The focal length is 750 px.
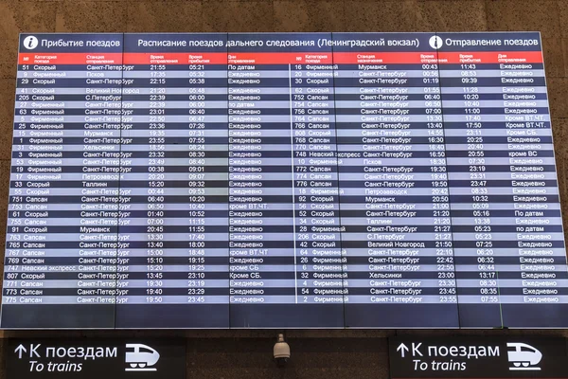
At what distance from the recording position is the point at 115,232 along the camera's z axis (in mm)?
6863

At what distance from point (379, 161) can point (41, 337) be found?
3.51 meters

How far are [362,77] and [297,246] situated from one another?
1807 mm

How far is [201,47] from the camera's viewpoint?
7418 millimetres

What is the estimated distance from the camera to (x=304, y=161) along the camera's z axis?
23.1 feet

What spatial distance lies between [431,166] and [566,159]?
57.7 inches

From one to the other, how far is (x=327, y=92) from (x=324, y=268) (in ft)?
5.65

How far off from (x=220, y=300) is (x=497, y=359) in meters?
2.56

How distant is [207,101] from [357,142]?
149 cm

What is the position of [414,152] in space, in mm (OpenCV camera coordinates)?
(1235, -355, 7113)

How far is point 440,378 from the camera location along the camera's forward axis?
6715mm

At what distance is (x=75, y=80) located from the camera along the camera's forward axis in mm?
7281

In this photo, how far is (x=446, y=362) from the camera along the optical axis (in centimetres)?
677

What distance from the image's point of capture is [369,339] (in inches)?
272

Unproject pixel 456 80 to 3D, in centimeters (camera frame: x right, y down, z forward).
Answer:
(169, -107, 734)

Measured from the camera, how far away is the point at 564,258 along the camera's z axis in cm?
684

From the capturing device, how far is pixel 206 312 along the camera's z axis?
263 inches

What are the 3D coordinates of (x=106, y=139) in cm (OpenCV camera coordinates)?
(-168, -47, 711)
